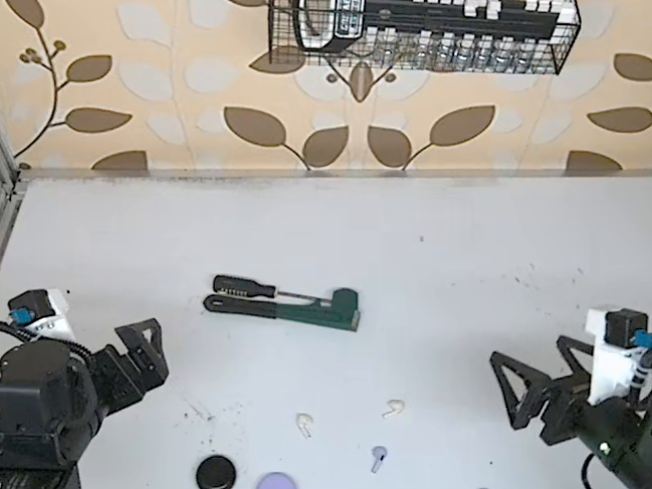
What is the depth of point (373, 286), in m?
1.076
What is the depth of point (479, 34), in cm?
87.7
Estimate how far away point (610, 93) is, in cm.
113.0
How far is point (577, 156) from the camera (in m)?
1.230
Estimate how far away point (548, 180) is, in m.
1.225
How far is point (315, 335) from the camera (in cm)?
102.6
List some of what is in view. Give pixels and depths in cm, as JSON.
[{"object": "socket set rail in basket", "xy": [441, 18], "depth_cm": 84.6}]
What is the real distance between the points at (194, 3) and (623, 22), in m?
0.601
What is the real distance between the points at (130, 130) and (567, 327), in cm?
73.6
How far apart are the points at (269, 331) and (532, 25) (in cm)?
52.3
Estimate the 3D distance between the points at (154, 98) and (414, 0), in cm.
47.8
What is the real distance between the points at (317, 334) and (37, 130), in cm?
58.2
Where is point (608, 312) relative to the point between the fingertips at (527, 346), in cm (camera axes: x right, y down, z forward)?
4.4, -4.6, -10.6
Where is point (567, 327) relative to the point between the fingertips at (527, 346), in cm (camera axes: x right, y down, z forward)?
12.8, 0.6, 25.0
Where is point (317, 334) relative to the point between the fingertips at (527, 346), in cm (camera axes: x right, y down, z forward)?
-22.4, 1.4, 23.3
